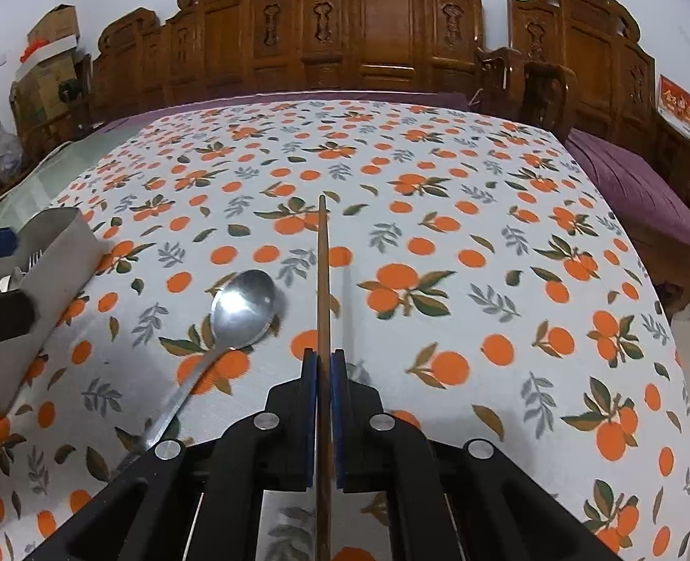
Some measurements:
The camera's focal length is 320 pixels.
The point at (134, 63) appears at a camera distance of 111cm.
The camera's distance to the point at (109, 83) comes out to 118cm.
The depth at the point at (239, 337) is 17cm.
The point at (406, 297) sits 20cm from the camera.
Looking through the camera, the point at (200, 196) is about 30cm away.
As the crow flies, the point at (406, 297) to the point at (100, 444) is 21cm.
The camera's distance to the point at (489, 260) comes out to 22cm.
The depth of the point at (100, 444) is 12cm.
